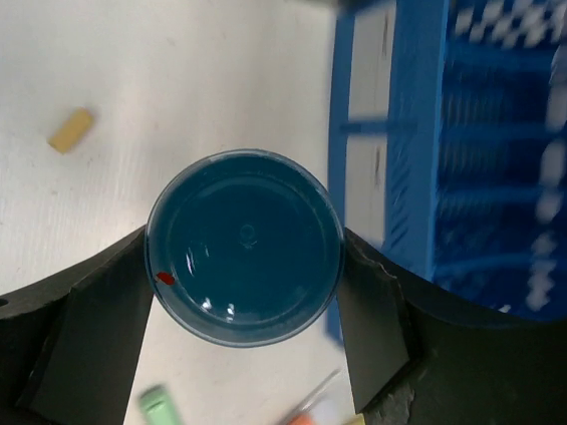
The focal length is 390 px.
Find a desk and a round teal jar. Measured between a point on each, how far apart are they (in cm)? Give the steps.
Desk: at (62, 44), depth ≈ 27.9 cm
Round teal jar: at (243, 225), depth ≈ 13.2 cm
Offset in the image plane ≈ 18.0 cm
Depth offset = 27.9 - 13.2 = 14.7 cm
Distance = sqrt(offset in the image plane^2 + depth offset^2) = sqrt(18.0^2 + 14.7^2) = 23.2 cm
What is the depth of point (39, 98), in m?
0.28
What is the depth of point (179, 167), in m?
0.33
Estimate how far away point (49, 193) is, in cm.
28.6
